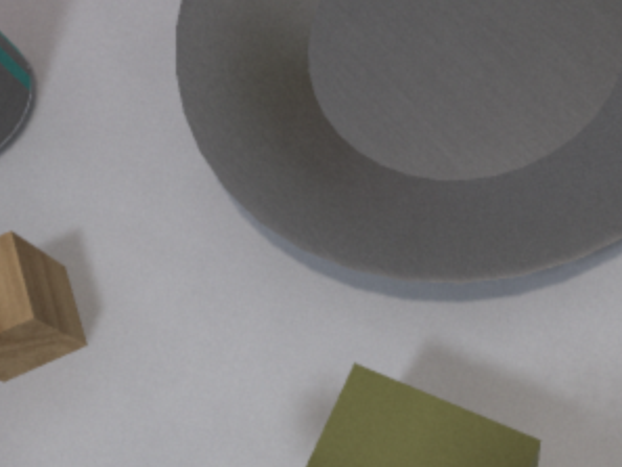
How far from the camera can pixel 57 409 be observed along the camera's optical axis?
25.1cm

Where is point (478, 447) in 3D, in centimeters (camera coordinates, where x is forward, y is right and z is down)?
(17.1, 3.7, 4.7)

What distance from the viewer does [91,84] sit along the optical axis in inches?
11.70

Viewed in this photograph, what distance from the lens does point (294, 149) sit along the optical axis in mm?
254

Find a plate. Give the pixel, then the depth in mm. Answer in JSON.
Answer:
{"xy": [474, 42], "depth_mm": 261}

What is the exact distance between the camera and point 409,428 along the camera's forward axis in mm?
176

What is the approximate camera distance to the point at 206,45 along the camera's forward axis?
0.27 meters

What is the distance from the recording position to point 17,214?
0.28m

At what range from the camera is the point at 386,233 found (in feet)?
0.76

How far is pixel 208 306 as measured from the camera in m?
0.25
